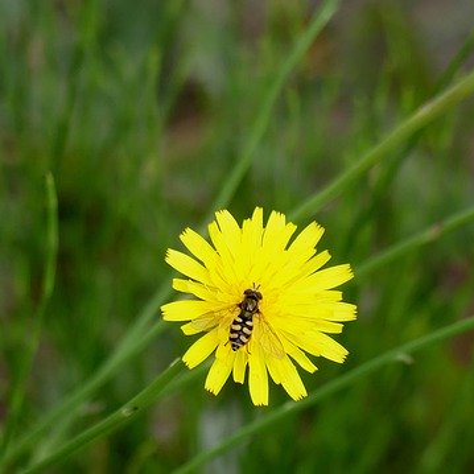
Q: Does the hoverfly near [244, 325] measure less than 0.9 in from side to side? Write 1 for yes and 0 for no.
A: 1
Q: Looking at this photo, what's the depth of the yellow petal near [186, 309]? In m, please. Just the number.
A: 0.264
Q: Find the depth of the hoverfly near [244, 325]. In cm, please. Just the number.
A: 26.7
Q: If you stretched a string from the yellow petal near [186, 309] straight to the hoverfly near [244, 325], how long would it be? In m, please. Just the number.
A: 0.009
